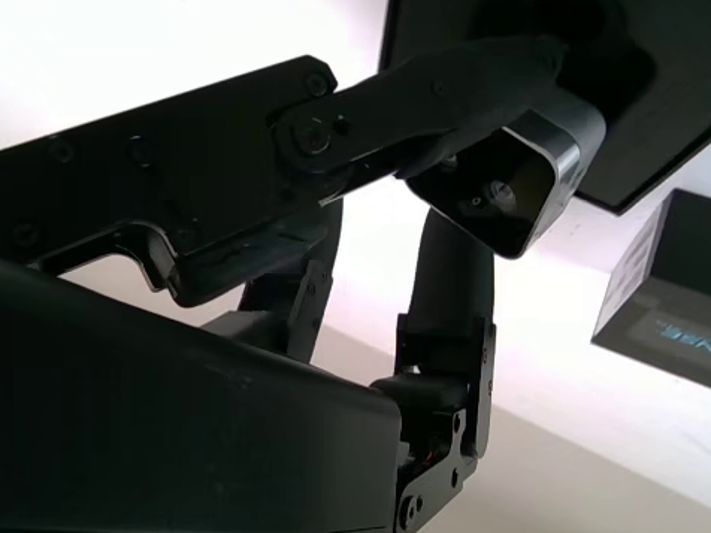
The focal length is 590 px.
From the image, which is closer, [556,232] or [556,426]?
[556,232]

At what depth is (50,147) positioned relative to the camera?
0.07m

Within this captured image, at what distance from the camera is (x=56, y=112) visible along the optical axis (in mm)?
444

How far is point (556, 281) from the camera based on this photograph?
0.33 m

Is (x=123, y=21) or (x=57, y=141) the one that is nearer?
(x=57, y=141)

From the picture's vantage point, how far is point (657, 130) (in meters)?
0.14

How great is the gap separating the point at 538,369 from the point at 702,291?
0.990ft

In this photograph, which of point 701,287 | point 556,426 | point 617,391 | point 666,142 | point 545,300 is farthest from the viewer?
point 556,426

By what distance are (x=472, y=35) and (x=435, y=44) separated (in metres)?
0.01

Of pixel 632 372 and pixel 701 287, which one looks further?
pixel 632 372

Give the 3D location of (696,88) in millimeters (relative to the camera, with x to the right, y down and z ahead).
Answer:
(76, -39, 127)

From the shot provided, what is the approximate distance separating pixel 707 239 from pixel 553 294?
143 mm

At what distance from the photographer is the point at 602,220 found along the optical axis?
26.0cm

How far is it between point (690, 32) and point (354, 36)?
13.3cm

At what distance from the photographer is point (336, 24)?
0.22 metres

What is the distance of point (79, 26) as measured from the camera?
0.31 meters

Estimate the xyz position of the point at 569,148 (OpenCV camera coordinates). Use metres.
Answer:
(0.045, -0.025, 0.121)

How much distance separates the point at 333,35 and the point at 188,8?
0.240 feet

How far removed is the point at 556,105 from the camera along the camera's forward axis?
0.12 metres

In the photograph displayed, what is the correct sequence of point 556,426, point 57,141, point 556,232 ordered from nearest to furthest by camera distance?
point 57,141
point 556,232
point 556,426

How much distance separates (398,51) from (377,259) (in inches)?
10.27

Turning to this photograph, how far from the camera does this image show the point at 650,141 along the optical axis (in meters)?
0.15

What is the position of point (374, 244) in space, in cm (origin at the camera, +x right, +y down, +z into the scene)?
(1.3, -1.5, 39.5)
